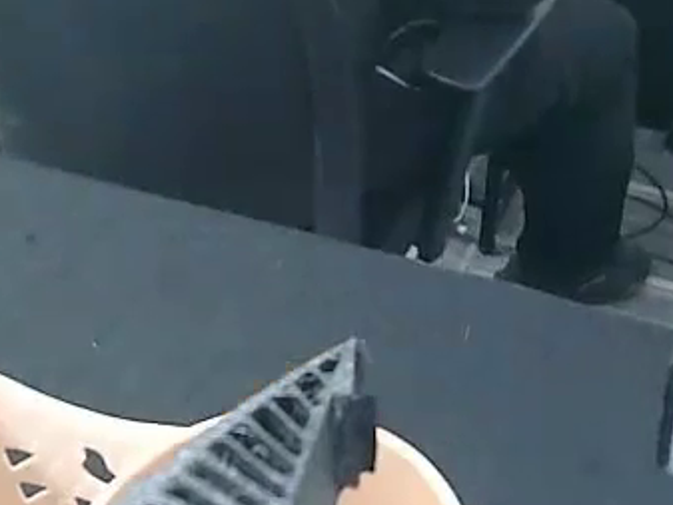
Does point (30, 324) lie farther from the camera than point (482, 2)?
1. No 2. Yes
1
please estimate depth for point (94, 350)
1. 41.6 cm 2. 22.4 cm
1
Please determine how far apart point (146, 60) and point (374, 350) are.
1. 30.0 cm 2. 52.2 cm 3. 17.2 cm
1
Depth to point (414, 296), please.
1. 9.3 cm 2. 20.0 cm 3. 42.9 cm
3
